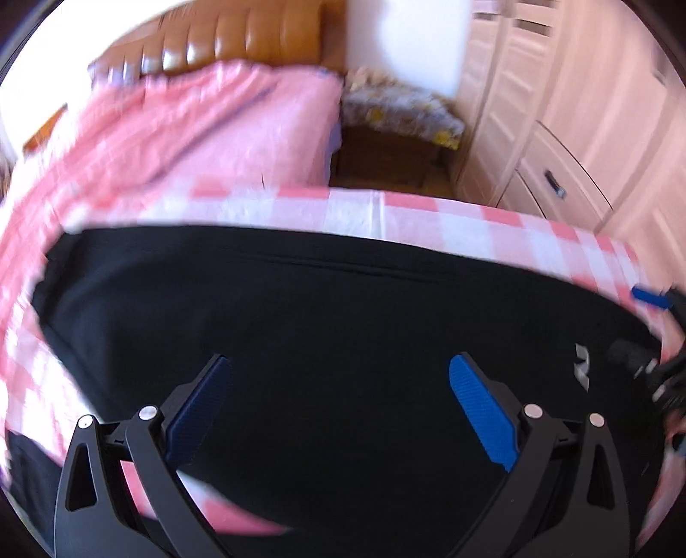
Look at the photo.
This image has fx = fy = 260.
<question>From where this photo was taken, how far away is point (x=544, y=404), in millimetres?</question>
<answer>approx. 147 millimetres</answer>
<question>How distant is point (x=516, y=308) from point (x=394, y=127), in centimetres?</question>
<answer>approx. 107.0 centimetres</answer>
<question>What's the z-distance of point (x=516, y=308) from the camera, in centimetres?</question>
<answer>approx. 18.8 centimetres</answer>
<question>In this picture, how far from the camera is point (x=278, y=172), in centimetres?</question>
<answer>approx. 48.1 centimetres</answer>
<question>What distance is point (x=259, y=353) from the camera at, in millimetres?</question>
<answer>approx. 175 millimetres</answer>
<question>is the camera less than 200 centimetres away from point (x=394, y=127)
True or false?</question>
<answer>true</answer>
